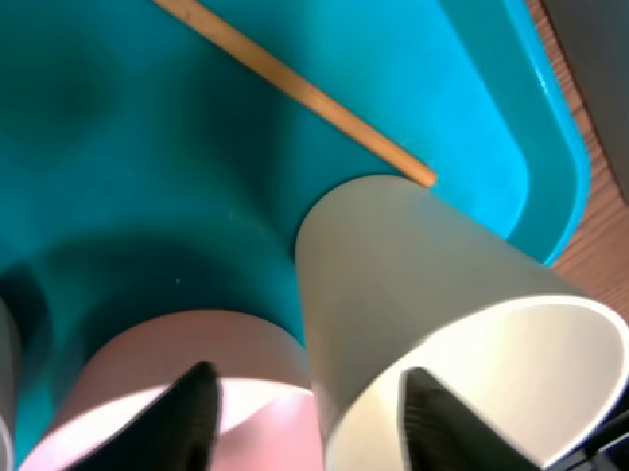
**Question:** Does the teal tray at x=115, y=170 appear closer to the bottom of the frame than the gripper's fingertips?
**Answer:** No.

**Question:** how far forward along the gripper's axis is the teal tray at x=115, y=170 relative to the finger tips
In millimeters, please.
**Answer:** That'd be 59mm.

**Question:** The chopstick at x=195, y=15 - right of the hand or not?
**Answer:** No.

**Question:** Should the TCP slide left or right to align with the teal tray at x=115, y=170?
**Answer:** Left, no doubt.

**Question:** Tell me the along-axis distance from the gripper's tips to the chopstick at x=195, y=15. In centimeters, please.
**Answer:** Looks like 6.0cm.

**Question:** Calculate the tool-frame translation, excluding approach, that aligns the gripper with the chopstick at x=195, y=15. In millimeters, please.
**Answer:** The gripper should go 31mm to the left and 73mm up.

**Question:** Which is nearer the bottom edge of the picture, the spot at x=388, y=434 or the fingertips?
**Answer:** The spot at x=388, y=434 is closer to the bottom edge than the fingertips.

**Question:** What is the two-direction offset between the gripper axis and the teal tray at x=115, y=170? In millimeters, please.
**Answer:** Shift 60mm to the left and 29mm up.

